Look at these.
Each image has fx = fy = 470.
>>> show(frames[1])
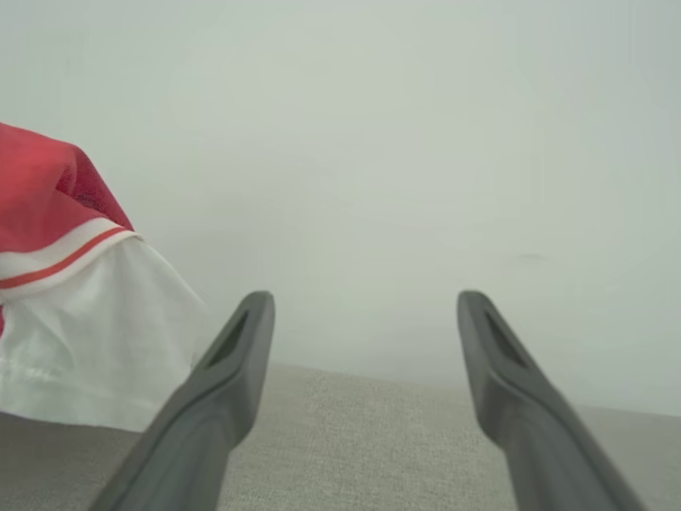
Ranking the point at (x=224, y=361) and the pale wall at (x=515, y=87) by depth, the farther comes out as the pale wall at (x=515, y=87).
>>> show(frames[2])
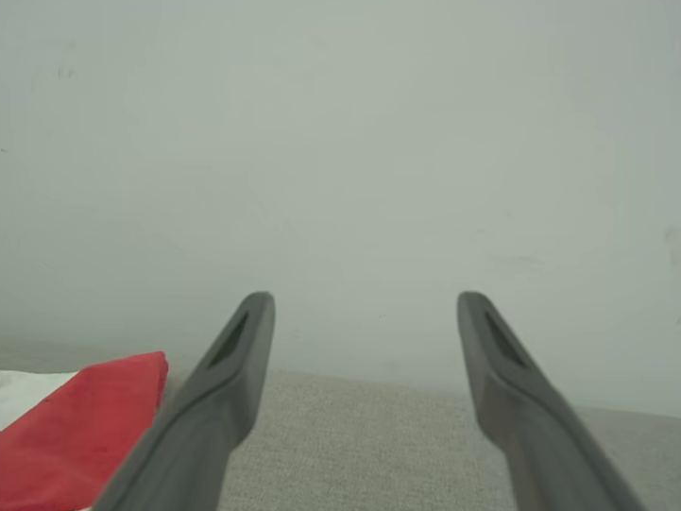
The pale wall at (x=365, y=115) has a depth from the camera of 507 millimetres.
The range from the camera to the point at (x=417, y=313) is 561 millimetres.
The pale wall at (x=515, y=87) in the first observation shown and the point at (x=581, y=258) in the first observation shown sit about 199 millimetres from each other.
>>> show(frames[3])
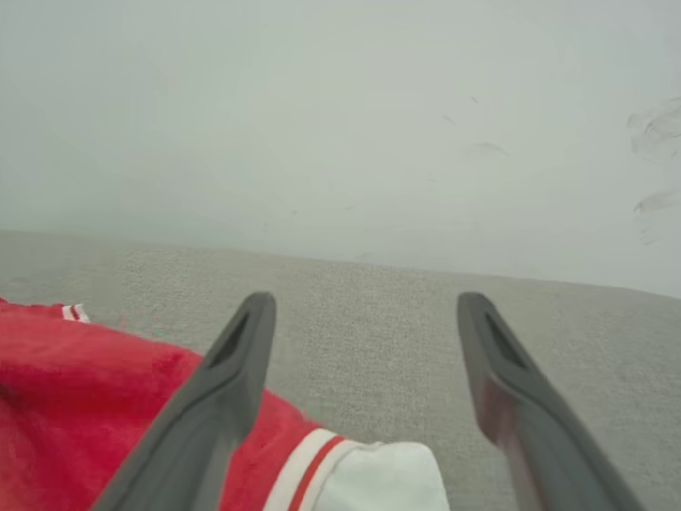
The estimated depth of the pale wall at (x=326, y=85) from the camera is 530 millimetres.
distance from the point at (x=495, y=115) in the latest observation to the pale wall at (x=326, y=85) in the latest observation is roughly 195 millimetres
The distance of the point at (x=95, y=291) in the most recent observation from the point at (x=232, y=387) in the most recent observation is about 306 millimetres.
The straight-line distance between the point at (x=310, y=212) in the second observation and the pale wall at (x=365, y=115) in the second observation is 125 millimetres.
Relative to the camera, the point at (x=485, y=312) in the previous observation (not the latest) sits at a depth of 94 millimetres.
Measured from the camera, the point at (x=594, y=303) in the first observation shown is 510 millimetres away.
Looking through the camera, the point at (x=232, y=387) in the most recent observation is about 82 millimetres away.
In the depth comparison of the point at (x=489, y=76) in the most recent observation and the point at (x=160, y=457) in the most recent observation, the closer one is the point at (x=160, y=457) in the most recent observation.
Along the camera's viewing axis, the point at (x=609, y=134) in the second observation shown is 468 millimetres out.
